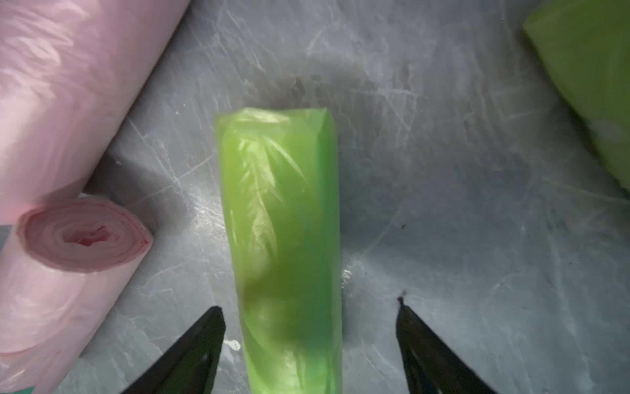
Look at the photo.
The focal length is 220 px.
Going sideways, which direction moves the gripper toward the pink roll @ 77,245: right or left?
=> left
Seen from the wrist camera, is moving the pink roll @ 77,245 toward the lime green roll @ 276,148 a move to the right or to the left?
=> right
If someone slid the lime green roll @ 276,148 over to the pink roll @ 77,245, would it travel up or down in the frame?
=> down
